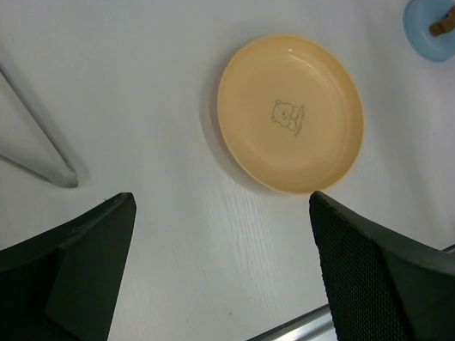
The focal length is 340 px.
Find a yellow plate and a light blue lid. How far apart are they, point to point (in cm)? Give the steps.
Yellow plate: pixel (290, 105), depth ≈ 42.6 cm
Light blue lid: pixel (427, 9), depth ≈ 50.2 cm
Difference across the image ≈ 27.5 cm
Depth difference = 50.2 − 42.6 = 7.6 cm
Straight-line distance = √(difference across the image² + depth difference²) = √(27.5² + 7.6²) = 28.5 cm
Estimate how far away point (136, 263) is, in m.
0.35
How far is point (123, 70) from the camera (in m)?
0.37
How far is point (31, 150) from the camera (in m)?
0.33
